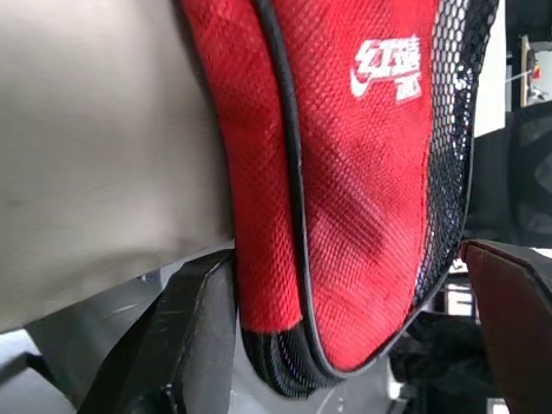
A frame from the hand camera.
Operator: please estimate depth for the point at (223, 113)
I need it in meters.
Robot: 0.091
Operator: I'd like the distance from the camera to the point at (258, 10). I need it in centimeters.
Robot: 8.1
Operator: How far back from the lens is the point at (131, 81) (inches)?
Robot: 3.3
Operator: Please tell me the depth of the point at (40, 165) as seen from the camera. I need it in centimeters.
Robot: 7.6
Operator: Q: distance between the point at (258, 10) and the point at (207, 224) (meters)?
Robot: 0.043
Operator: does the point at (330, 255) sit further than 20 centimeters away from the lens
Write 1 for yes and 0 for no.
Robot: 0
